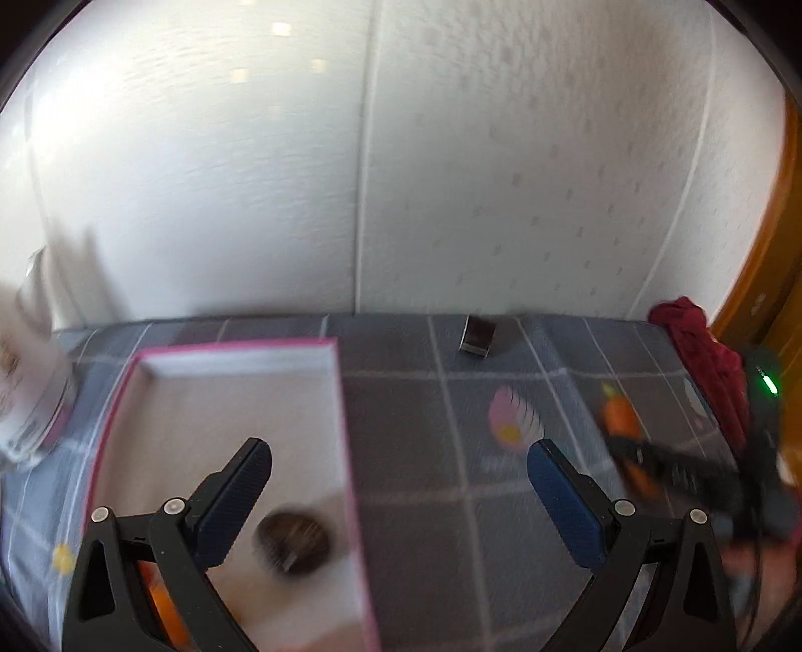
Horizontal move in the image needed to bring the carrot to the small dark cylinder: left.
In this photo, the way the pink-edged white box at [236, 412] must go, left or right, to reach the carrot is right.
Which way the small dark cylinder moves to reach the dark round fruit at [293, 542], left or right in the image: left.
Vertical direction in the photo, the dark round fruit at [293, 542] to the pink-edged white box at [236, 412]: up.
